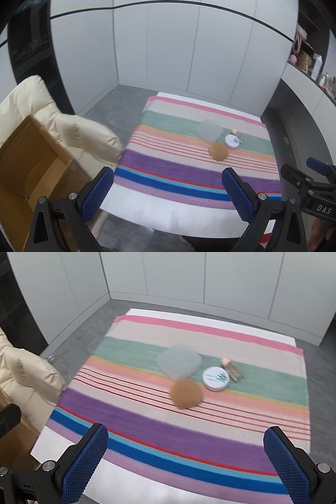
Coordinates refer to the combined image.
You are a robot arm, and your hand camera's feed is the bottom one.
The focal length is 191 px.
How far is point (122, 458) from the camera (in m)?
0.306
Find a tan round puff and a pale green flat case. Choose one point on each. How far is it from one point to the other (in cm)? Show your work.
Tan round puff: at (186, 394), depth ≈ 37.8 cm
Pale green flat case: at (179, 361), depth ≈ 41.5 cm
Offset across the image ≈ 6.8 cm
Depth offset = 41.5 − 37.8 = 3.7 cm
Straight-line distance = √(offset across the image² + depth offset²) = √(6.8² + 3.7²) = 7.7 cm
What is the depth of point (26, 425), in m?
0.300
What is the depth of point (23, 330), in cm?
87.0
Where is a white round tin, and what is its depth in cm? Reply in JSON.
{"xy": [215, 378], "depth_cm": 39.7}
